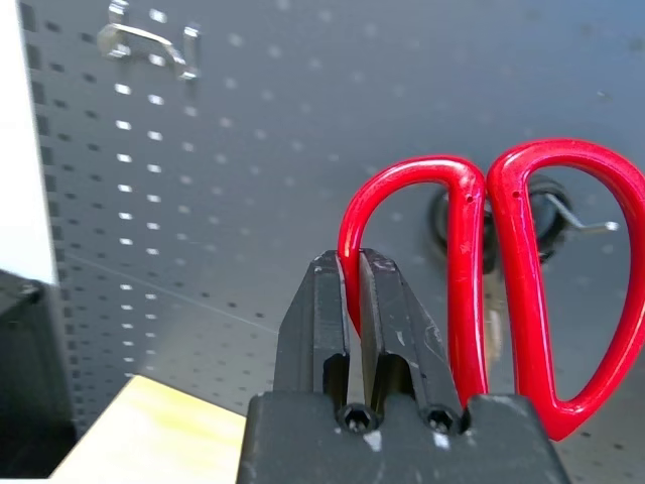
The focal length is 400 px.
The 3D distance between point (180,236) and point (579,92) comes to 260 mm.
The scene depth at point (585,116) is 198 mm.
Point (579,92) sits 194 mm from the camera.
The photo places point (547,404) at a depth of 110 mm.
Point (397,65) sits 207 mm from the camera.
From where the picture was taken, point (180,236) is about 292 mm away.
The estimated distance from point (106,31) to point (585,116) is 269 mm.
